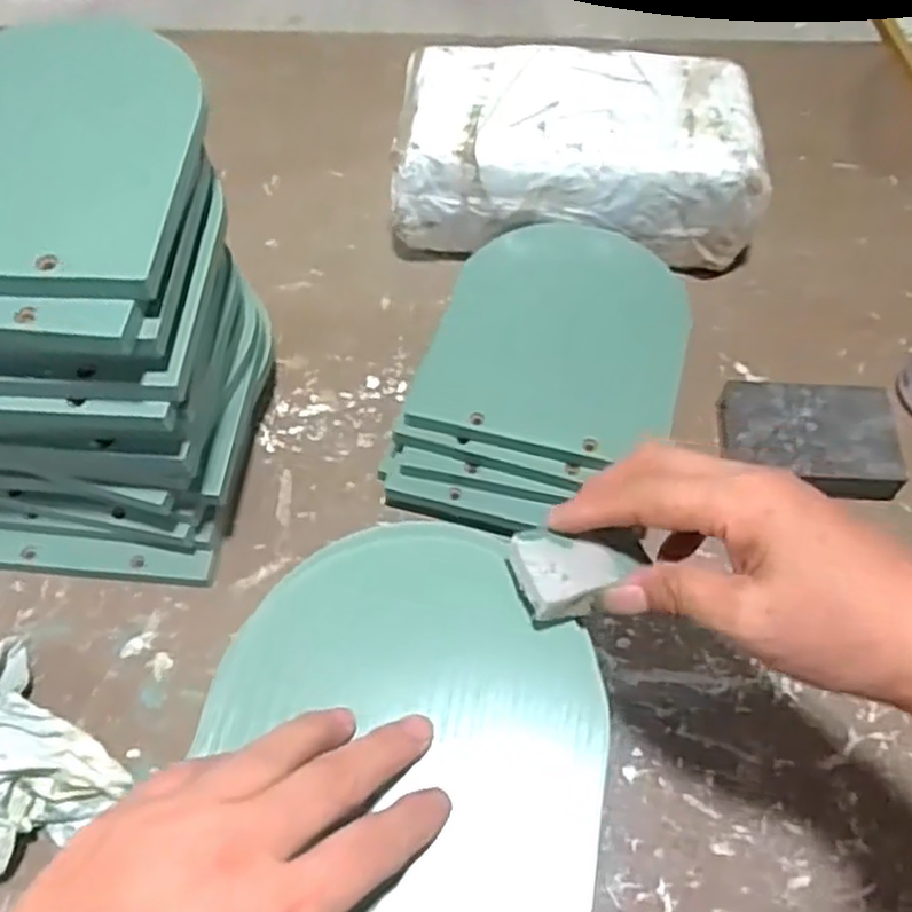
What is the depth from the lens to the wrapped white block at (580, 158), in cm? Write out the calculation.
Edge pixels: (394, 141), (767, 167)
Physical span across the line of sight: about 26.6 cm
Span in pixels = sqrt((767 - 394)^2 + (167 - 141)^2) = 374 px
Focal length: about 840 px
Depth = focal length * physical span / span in pixels = 840 * 26.6 / 374 = 59.7 cm
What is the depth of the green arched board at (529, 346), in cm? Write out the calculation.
Edge pixels: (443, 315), (682, 371)
Physical span across the line of sight: about 14.7 cm
Span in pixels = sqrt((682 - 443)^2 + (371 - 315)^2) = 245 px
Depth = focal length * physical span / span in pixels = 840 * 14.7 / 245 = 50.4 cm
